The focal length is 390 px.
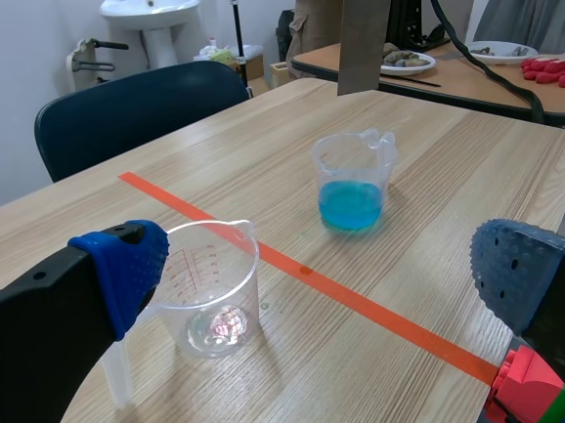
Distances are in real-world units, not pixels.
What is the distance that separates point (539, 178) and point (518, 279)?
520 mm

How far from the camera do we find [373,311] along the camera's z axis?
1.137ft

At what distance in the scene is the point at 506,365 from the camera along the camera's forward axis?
0.27 metres

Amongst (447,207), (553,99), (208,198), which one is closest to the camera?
(447,207)

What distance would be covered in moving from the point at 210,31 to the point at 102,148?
2.13m

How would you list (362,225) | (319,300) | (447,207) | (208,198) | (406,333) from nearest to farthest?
1. (406,333)
2. (319,300)
3. (362,225)
4. (447,207)
5. (208,198)

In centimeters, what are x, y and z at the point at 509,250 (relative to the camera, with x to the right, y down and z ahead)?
(5.4, 0.9, 9.0)

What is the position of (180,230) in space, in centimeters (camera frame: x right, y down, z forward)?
(-8.4, 1.6, 32.0)

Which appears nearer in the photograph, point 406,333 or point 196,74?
point 406,333

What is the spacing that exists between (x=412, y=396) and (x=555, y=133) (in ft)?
1.82

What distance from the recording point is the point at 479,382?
0.934 feet

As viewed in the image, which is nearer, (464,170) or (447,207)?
(447,207)

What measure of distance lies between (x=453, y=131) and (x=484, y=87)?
23.3 centimetres

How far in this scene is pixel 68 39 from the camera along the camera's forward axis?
7.154 ft

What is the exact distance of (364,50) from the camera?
0.35 metres

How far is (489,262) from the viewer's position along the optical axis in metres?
0.10

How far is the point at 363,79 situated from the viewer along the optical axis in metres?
0.37

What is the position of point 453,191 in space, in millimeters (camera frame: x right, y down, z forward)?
(222, -25, 497)

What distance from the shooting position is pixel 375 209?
435mm

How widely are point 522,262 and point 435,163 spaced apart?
20.05 inches

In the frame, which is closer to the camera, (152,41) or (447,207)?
(447,207)

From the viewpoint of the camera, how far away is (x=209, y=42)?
8.352 feet

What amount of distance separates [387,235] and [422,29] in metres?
0.98
